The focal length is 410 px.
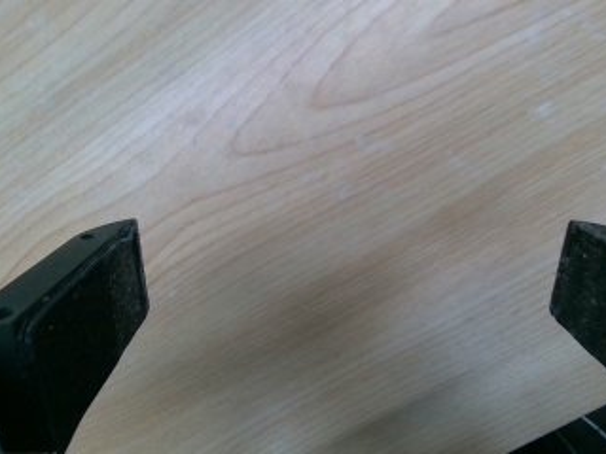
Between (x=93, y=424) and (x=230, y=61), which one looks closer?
(x=230, y=61)

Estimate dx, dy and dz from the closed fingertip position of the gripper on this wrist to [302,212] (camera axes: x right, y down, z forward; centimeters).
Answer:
(-1.1, -0.6, 1.7)

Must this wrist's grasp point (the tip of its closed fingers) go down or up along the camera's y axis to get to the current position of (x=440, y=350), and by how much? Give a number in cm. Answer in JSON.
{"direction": "down", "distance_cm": 3.8}

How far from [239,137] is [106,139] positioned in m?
0.04

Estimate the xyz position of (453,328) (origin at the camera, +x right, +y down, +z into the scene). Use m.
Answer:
(0.048, 0.032, 0.131)

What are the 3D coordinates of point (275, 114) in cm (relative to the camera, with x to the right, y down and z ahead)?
(-0.8, -3.4, 12.4)

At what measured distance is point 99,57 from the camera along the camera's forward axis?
4.91 inches

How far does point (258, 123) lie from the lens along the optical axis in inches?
4.93

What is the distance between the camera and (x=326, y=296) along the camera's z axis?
132mm

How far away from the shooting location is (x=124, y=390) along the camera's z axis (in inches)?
5.60

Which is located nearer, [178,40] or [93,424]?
[178,40]

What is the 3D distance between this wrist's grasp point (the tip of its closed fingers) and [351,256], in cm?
2.0

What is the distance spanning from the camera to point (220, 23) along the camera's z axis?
122 mm

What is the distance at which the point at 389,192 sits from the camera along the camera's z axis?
0.13 meters

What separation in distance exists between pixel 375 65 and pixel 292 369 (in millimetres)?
100

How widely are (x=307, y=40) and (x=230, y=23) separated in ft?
0.08

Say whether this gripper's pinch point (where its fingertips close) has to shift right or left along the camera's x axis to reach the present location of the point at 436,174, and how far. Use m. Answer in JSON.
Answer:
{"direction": "right", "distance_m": 0.030}

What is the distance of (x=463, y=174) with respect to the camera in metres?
0.12

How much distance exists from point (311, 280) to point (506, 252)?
61mm

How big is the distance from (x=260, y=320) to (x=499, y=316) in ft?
0.25

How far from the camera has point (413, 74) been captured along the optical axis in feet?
0.40

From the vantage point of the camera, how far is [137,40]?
0.12 metres

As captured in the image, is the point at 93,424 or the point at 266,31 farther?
the point at 93,424

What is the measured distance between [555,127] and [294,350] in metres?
0.11

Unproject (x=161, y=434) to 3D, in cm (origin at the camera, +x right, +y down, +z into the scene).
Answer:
(-5.0, 7.3, 14.4)
